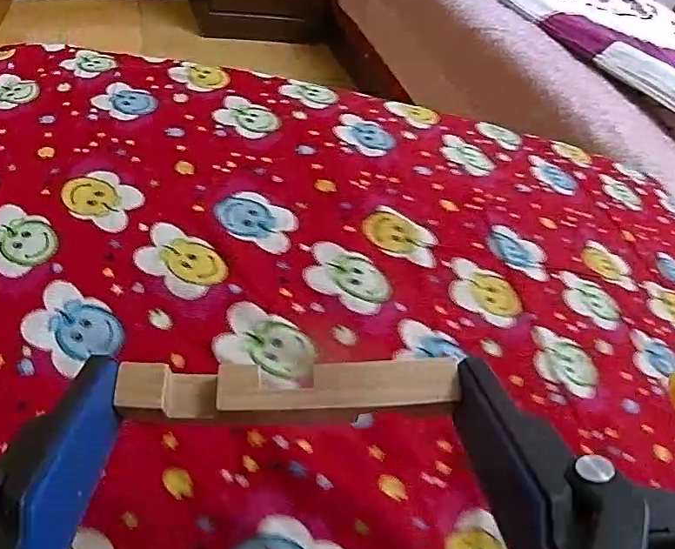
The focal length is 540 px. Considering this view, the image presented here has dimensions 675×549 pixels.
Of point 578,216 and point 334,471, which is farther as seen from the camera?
point 578,216

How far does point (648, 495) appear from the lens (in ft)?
0.233

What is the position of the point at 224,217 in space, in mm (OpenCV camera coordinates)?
(-52, -26, 244)

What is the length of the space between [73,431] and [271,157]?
0.218 meters

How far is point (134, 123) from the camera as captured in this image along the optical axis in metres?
0.273

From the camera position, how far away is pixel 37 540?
6.4 centimetres

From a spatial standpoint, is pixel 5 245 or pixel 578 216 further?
pixel 578 216

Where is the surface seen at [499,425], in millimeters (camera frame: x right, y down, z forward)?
(30, 28, 94)

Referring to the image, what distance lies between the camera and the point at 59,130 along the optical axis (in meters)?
0.252

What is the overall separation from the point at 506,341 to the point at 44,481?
211 mm

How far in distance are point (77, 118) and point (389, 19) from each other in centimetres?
123.2

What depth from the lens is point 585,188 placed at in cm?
36.9

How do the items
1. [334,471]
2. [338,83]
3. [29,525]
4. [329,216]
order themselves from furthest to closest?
[338,83] > [329,216] > [334,471] > [29,525]

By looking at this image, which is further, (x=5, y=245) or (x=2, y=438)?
(x=5, y=245)

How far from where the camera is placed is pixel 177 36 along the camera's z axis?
1.507 metres

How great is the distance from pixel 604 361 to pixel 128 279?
0.758ft

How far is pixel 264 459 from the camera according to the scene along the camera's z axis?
0.172m

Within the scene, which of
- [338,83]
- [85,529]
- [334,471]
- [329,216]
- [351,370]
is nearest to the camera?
[351,370]

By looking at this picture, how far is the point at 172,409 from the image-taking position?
109mm

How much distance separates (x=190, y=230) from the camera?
0.233 metres

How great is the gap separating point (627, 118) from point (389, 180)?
0.775 metres

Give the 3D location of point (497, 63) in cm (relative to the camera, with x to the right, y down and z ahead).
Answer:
(32.9, -41.2, 98.0)

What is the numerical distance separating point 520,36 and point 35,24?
1.433m
